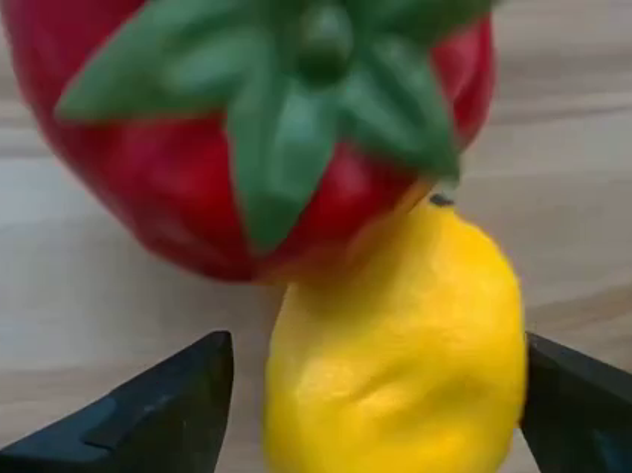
Q: In the tool frame, what's the up-or-down component of the offset to the red toy tomato from the tool axis? (Unit: cm) A rough figure will do.
A: Around 5cm up, I think.
Q: Is the gripper more to the left than the red toy tomato is? True or false?
A: false
Q: How far must the fingertips go to be at the yellow fruit? (Unit: cm) A rough figure will do.
A: Distance is 3cm.
